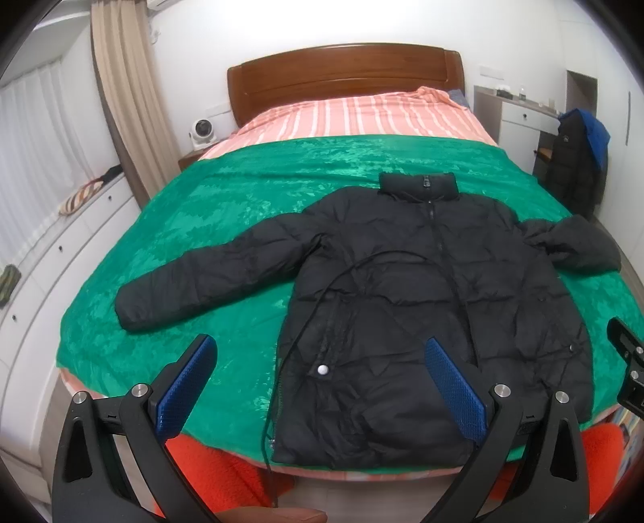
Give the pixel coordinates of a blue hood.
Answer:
[593, 132]

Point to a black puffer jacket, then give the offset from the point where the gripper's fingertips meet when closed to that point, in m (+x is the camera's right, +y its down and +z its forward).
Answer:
[422, 289], offset (0.155, -0.001, 0.214)

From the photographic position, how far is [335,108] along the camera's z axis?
4.863 ft

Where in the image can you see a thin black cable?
[306, 323]

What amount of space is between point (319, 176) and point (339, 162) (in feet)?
0.459

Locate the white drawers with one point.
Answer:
(60, 257)

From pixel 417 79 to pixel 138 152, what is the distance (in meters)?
2.404

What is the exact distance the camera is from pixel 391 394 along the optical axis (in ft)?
0.750

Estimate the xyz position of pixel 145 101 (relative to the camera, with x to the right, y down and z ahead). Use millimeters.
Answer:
(-1586, -1503, 1439)

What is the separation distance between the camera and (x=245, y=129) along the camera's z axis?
68.53 inches

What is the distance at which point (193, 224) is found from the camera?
635 millimetres

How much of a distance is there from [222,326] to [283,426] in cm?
20.6

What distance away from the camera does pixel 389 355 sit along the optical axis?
10.48 inches

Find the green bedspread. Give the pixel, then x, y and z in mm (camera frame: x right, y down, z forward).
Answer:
[242,200], at (-230, -195, 694)

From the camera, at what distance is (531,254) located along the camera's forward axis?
0.374 meters

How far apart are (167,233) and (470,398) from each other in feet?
2.477

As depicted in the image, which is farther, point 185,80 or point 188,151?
point 188,151

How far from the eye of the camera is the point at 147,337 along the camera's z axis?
0.365 m

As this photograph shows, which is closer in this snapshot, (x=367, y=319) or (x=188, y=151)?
(x=367, y=319)

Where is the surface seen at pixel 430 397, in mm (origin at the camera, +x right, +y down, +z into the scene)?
(116, 137, 212)

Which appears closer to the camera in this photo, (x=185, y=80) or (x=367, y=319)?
(x=367, y=319)

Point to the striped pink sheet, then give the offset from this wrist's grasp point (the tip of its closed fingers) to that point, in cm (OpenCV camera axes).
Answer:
(362, 116), offset (28.0, -100.8, 124.7)

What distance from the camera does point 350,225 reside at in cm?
46.6
